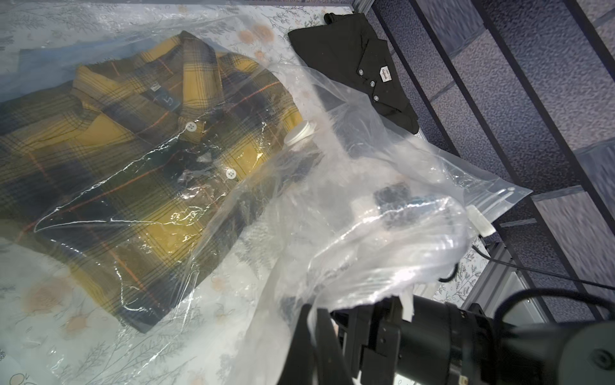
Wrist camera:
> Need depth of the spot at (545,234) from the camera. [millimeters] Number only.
484
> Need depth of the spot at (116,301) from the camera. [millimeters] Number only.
210
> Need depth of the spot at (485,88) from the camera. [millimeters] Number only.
478
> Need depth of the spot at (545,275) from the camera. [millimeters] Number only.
509
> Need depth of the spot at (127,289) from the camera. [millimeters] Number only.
212
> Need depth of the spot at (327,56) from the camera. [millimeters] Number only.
455
